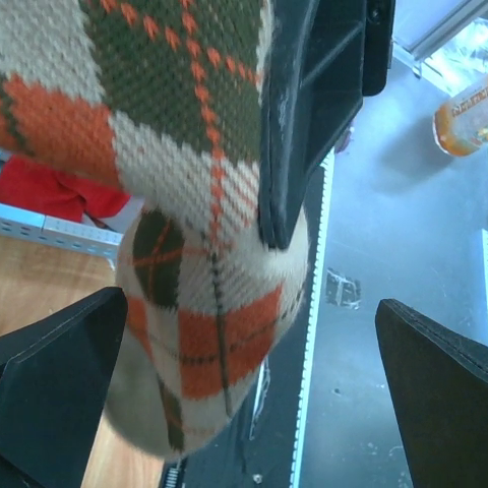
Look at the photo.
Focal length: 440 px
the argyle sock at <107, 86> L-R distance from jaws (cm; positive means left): 2.4
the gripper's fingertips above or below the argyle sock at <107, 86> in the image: below
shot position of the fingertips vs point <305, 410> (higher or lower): higher
